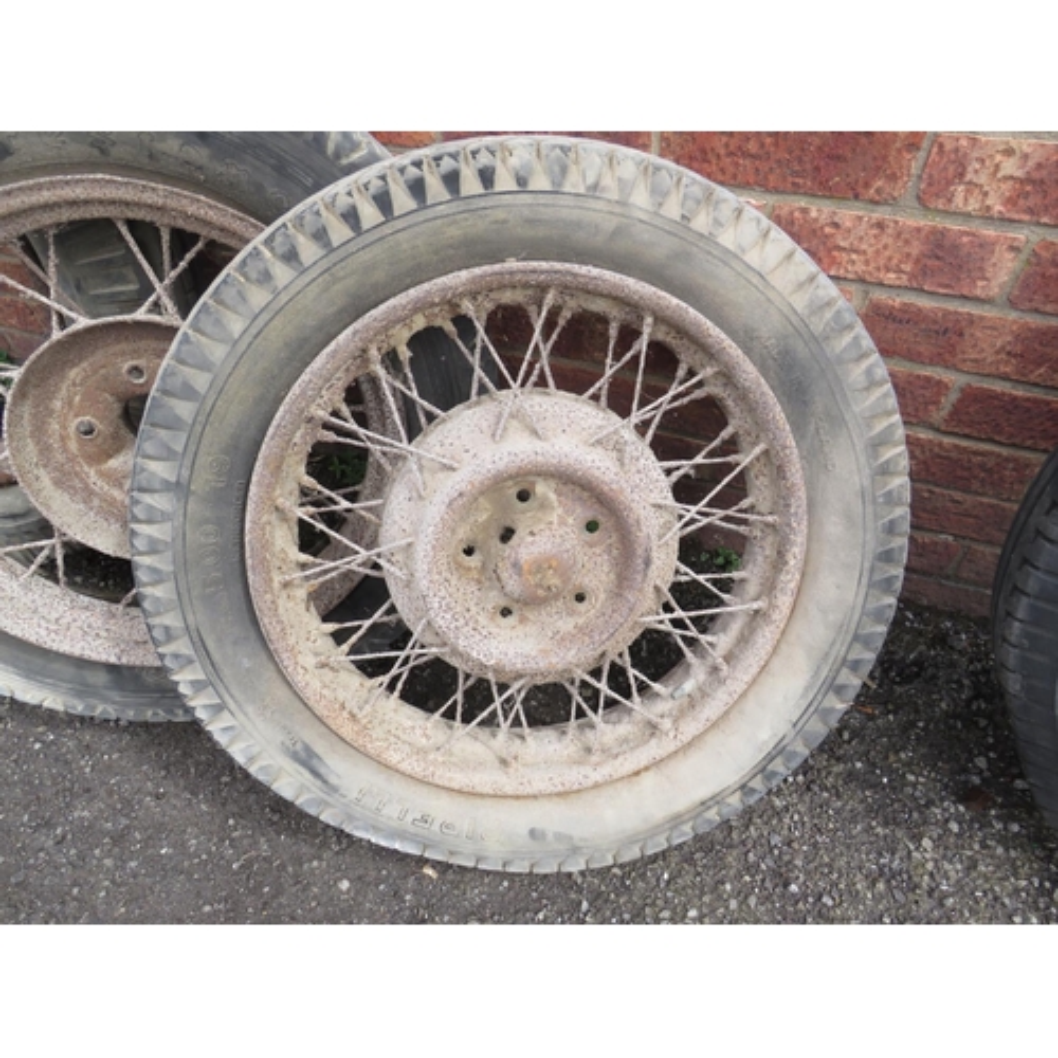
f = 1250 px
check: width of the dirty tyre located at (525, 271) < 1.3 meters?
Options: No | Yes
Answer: Yes
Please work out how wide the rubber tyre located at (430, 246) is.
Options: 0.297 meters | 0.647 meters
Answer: 0.647 meters
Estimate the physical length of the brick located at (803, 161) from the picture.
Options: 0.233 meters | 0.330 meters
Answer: 0.233 meters
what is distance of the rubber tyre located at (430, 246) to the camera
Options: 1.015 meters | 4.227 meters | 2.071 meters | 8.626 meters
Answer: 1.015 meters
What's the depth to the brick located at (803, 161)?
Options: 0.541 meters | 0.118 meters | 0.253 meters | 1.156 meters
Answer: 1.156 meters
